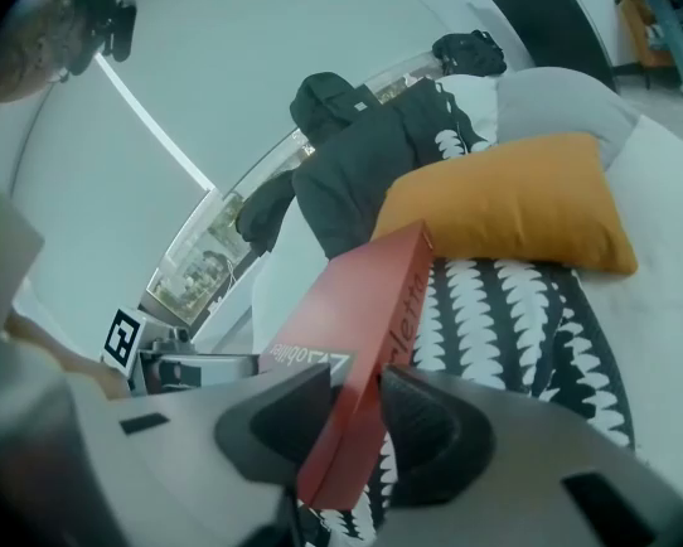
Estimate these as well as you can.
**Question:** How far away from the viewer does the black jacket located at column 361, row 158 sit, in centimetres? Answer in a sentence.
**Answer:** Relative to the camera, the black jacket located at column 361, row 158 sits at a depth of 41.5 cm.

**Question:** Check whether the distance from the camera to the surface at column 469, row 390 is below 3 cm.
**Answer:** No

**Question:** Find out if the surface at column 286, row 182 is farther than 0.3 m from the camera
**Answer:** Yes

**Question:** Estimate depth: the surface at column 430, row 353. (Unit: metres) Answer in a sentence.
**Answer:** The z-distance from the camera to the surface at column 430, row 353 is 0.204 m.

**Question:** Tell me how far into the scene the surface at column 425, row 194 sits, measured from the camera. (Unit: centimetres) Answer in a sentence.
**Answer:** In camera coordinates, the surface at column 425, row 194 has a depth of 23.7 cm.

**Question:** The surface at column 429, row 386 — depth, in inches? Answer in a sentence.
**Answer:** From the viewpoint of this photo, the surface at column 429, row 386 is 2.7 in away.

